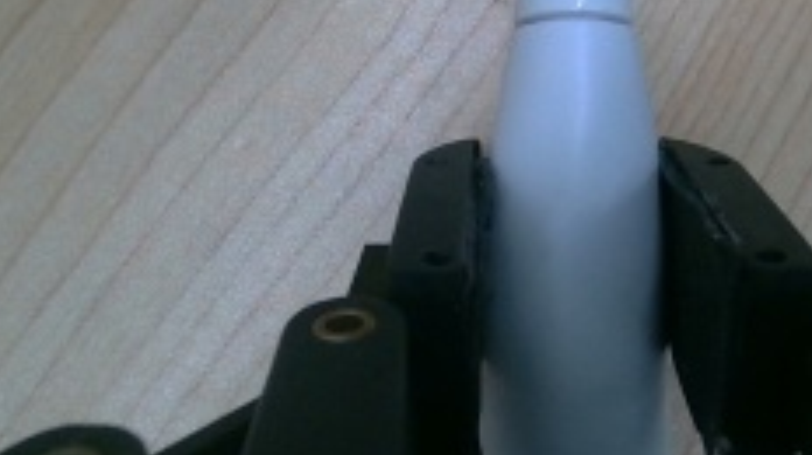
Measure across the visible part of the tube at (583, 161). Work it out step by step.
Physical size ≈ 1.9 cm
Endpoints: (491, 161), (656, 161)
Size in pixels = 656 - 491 = 165 px
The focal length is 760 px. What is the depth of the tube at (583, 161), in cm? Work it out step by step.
Depth = focal length * physical size / size in pixels = 760 * 1.9 / 165 = 8.8 cm
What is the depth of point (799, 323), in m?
0.07
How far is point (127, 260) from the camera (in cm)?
11.3
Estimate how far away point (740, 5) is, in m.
0.11
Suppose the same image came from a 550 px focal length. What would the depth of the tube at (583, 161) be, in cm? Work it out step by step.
Depth = focal length * physical size / size in pixels = 550 * 1.9 / 165 = 6.3 cm
